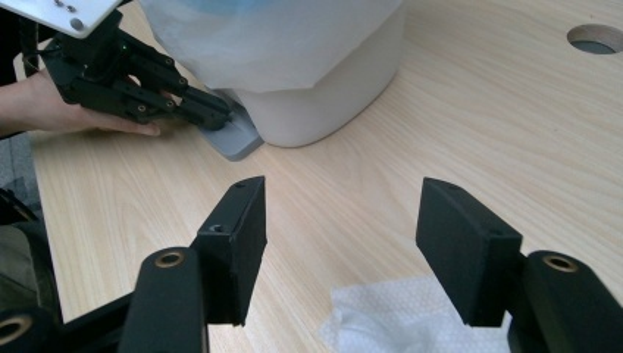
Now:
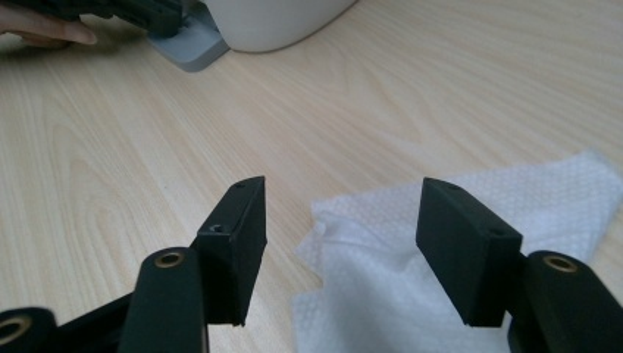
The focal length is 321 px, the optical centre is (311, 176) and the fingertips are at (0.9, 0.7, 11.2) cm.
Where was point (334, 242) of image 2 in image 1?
[348, 328]
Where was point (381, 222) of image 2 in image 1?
[385, 311]
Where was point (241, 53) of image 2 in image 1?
[274, 147]
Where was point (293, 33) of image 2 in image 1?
[317, 130]
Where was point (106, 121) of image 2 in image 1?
[164, 201]
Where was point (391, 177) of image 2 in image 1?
[395, 271]
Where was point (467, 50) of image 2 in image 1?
[461, 156]
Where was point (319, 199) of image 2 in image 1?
[337, 286]
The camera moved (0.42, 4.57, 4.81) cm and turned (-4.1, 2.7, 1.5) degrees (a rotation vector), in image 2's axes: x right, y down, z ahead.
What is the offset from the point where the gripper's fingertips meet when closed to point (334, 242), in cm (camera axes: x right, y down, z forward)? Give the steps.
Same point in image 1: (348, 328)
Lens distortion: small
With the camera's turn undone = (348, 328) rotated by (4.1, -2.7, -1.5) degrees = (335, 299)
Shift in y = 299 - 242 = 57 px
Pixels from centre = 299 - 176 = 123 px
Depth = (focal length * move down - pixels from centre * move ahead) / shift = (321 * 4.57 - 123 * 4.81) / 57 = (1466.97 - 591.63) / 57 = 875.34 / 57 = 15.4 cm
Right of the camera = (x - centre x) * depth / focal length = (334 - 311) * 15.4 / 321 = 1.1 cm
Down from the camera = (y - centre y) * depth / focal length = (242 - 176) * 15.4 / 321 = 3.2 cm
From the fingertips = (right, down, depth) - fingertips = (1.1, 3.2, 15.4) - (0.9, 0.7, 11.2) = (0.2, 2.5, 4.2) cm
Between the fingers? no
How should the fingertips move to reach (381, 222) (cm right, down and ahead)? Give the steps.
Same point in image 1: (385, 311)
Lens distortion: small
With the camera's turn undone = (385, 311) rotated by (4.1, -2.7, -1.5) degrees = (371, 282)
Shift in y = 282 - 222 = 60 px
Pixels from centre = 282 - 176 = 106 px
Depth = (focal length * move down - pixels from centre * move ahead) / shift = (321 * 4.57 - 106 * 4.81) / 60 = (1466.97 - 509.86) / 60 = 957.11 / 60 = 16.0 cm
Right of the camera = (x - centre x) * depth / focal length = (381 - 311) * 16.0 / 321 = 3.5 cm
Down from the camera = (y - centre y) * depth / focal length = (222 - 176) * 16.0 / 321 = 2.3 cm
From the fingertips = (right, down, depth) - fingertips = (3.5, 2.3, 16.0) - (0.9, 0.7, 11.2) = (2.6, 1.6, 4.8) cm
Between the fingers? no
